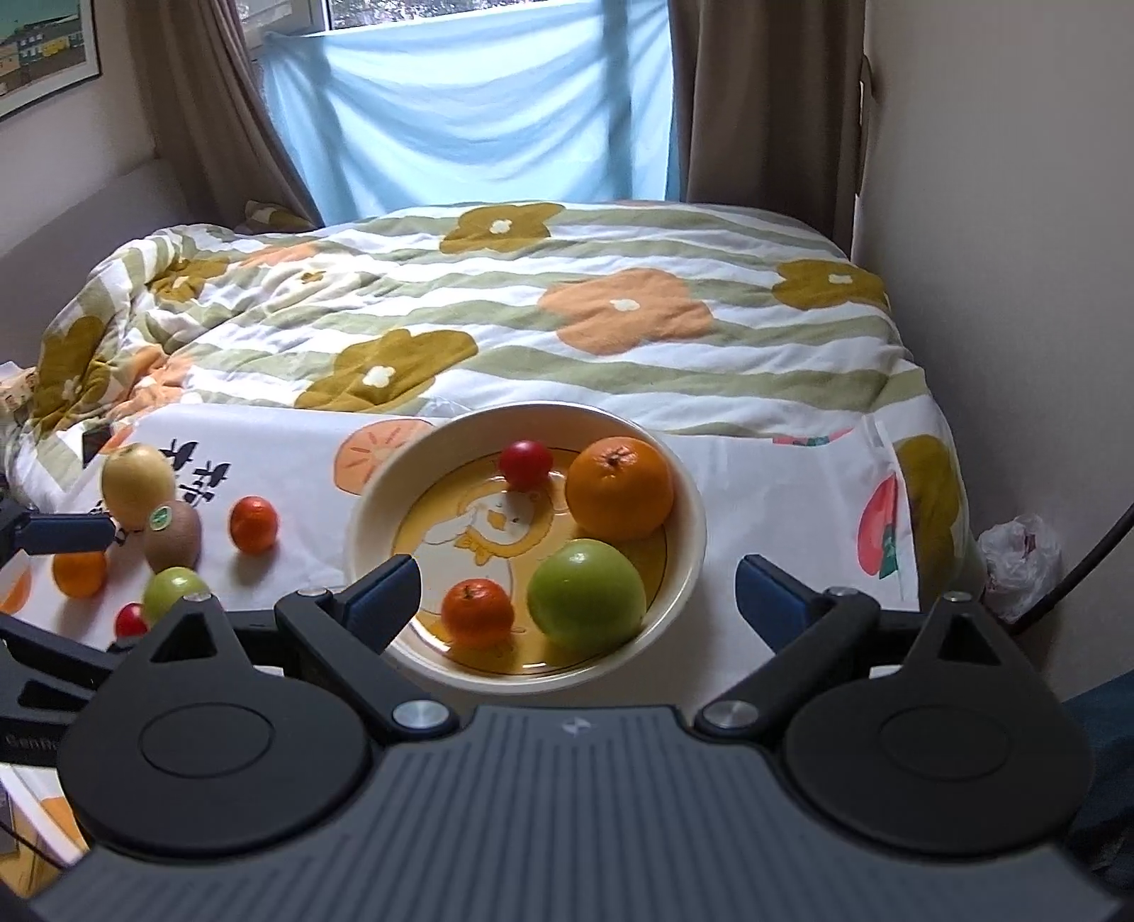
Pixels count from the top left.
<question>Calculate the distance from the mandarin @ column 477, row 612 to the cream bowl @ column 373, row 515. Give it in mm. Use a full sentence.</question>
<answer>The cream bowl @ column 373, row 515 lies at a distance from the mandarin @ column 477, row 612 of about 100 millimetres.</answer>
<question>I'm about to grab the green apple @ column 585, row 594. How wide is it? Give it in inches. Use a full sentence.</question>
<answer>To fit around the green apple @ column 585, row 594, the fingers should spread 2.1 inches.</answer>
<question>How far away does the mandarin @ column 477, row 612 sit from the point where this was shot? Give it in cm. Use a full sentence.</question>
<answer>The range from the camera to the mandarin @ column 477, row 612 is 24.5 centimetres.</answer>
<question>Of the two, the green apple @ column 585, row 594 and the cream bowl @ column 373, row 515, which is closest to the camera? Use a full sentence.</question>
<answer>Out of the green apple @ column 585, row 594 and the cream bowl @ column 373, row 515, closest to the camera is the green apple.</answer>
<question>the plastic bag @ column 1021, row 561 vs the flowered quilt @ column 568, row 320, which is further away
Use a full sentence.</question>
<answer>Between the plastic bag @ column 1021, row 561 and the flowered quilt @ column 568, row 320, the object deeper in the scene is the flowered quilt.</answer>
